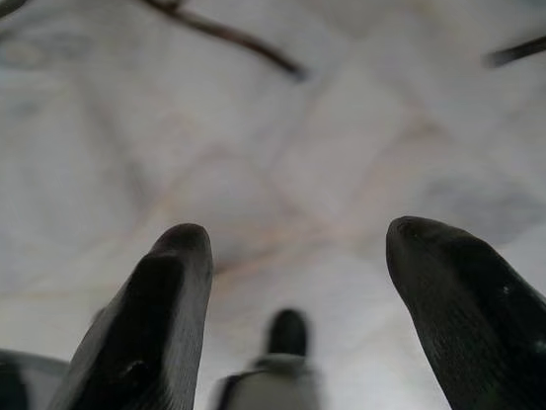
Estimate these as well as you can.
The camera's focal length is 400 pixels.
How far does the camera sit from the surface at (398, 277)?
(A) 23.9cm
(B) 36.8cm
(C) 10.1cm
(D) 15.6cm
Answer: C
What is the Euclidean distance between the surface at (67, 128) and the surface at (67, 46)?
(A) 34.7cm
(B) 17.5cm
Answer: B
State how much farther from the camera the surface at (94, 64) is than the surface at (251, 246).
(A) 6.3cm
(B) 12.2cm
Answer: B
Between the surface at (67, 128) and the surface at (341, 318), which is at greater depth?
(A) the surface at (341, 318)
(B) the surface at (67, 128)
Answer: B
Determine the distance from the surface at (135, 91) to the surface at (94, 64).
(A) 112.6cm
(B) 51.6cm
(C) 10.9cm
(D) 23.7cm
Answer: C
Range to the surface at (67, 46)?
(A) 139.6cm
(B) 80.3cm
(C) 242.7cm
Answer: B
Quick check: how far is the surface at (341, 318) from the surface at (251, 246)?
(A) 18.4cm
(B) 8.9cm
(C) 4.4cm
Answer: A
